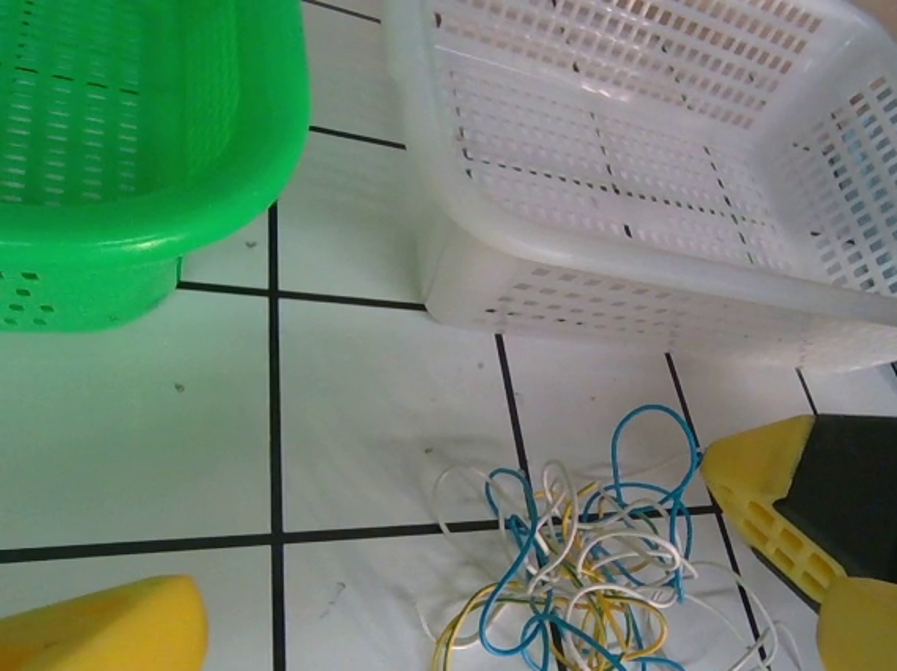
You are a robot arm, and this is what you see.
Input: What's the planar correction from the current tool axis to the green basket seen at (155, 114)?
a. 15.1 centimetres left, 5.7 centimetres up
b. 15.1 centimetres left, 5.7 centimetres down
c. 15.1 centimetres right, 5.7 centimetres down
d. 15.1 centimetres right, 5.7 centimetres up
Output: a.
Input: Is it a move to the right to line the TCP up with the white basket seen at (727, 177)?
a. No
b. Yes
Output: b.
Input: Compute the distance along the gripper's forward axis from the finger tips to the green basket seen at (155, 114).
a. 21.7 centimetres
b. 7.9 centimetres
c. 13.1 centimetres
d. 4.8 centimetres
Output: a.
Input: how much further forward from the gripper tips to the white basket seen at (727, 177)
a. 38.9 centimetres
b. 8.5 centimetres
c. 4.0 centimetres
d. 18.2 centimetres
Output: a.
